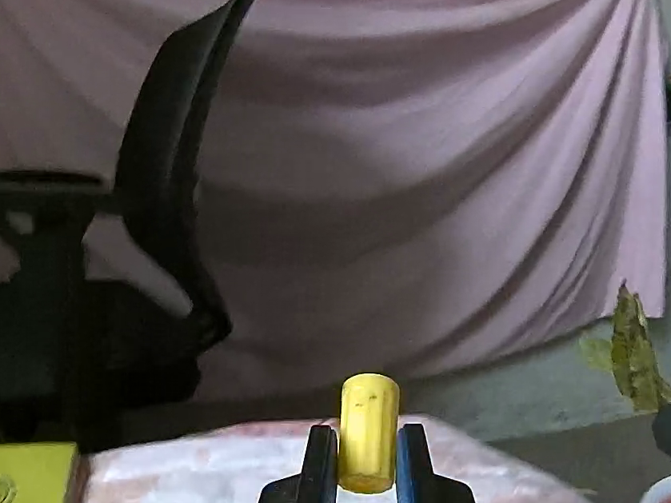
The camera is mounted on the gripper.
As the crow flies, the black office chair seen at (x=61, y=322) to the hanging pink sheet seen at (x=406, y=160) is 32 inches.
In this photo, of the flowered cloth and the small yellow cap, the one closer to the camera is the small yellow cap.
